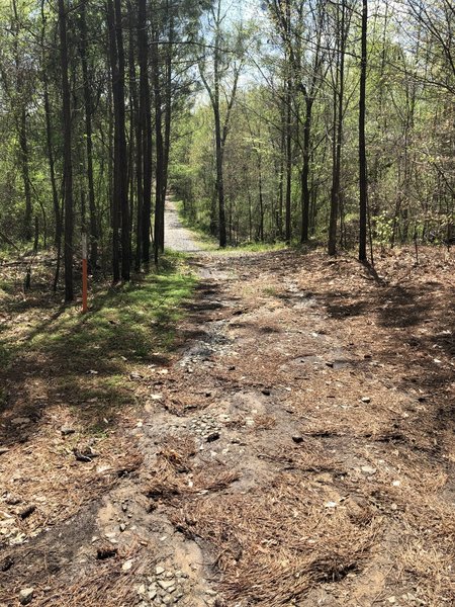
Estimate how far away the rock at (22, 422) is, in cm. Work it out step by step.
Edge pixels: (11, 421), (30, 421)
Physical size ~ 19.3 cm
Size in the image = 30 - 11 = 19 px
Focal length ~ 450 px
Depth = focal length * physical size / size in the image = 450 * 19.3 / 19 = 457.1 cm
